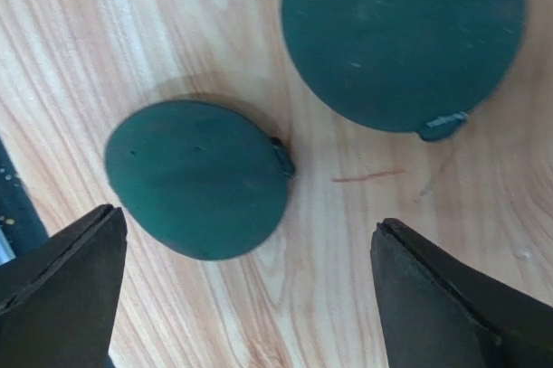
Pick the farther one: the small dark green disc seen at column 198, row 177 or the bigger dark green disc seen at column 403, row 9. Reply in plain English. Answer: The small dark green disc lies farther out.
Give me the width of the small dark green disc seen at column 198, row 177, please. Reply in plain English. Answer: Around 5.1 cm across.
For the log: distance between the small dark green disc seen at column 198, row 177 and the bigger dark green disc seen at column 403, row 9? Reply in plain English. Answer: Looks like 6.8 cm.
